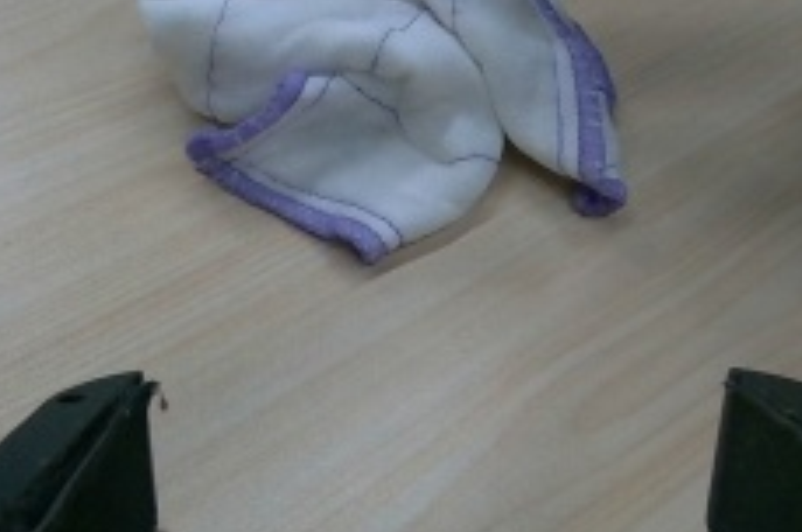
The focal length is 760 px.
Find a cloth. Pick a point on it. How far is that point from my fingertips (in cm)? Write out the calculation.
Where the fingertips would meet: pixel (439, 408), depth ≈ 11.4 cm
Cloth: pixel (372, 50), depth ≈ 18.1 cm
Forward = object depth - fingertip depth = 18.1 - 11.4 = 6.7 cm
Right of the fingertips ≈ -1.0 cm
Down from the fingertips ≈ -8.1 cm
Straight-line distance = √(forward² + right² + down²) = √(6.7² + (-1.0)² + (-8.1)²) = 10.6 cm
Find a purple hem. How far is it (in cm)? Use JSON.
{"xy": [211, 141], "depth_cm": 19.4}
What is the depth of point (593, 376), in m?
0.174
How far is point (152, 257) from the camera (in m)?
0.184
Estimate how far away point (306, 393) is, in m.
0.165
